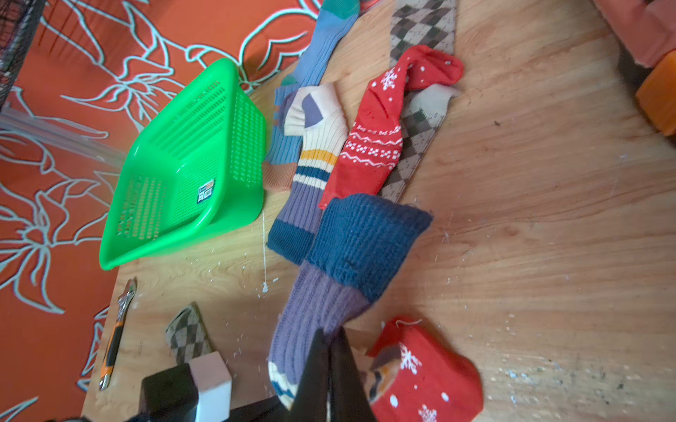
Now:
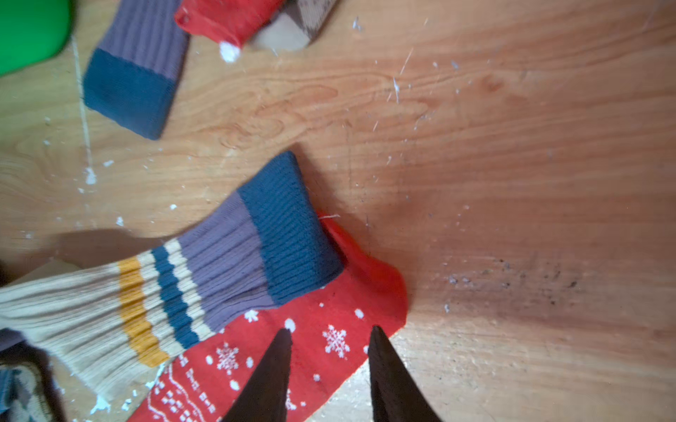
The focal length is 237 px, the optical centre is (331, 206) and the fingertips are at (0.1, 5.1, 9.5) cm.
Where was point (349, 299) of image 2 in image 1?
[436, 384]
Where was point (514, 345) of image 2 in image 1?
out of view
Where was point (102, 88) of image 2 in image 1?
[277, 238]
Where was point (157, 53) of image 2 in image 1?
[306, 220]
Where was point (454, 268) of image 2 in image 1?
[512, 364]
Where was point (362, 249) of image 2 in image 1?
[438, 344]
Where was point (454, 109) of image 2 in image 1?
[488, 247]
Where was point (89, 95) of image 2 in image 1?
[270, 241]
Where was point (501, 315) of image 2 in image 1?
[562, 410]
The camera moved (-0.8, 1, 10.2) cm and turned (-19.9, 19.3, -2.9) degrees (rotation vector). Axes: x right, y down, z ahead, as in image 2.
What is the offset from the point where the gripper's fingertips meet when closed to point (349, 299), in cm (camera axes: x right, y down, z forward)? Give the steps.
In image 1: (436, 384)
Lens distortion: small, but non-square pixels can throw off triangulation
Depth by eye ≈ 13.3 cm
Right of the camera ≈ 1.0 cm
Down from the camera ≈ 4.9 cm
Offset = (right, down, depth) − fingertips = (1.0, 4.9, 13.3) − (0.1, 5.1, 9.5) = (0.9, -0.2, 3.8) cm
Between the fingers? no
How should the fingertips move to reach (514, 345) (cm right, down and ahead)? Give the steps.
In image 1: out of view, so can't triangulate
Depth by eye ≈ 11.7 cm
Right of the camera ≈ 9.1 cm
Down from the camera ≈ 6.4 cm
Offset = (right, down, depth) − fingertips = (9.1, 6.4, 11.7) − (0.1, 5.1, 9.5) = (9.0, 1.3, 2.2) cm
Between the fingers? no
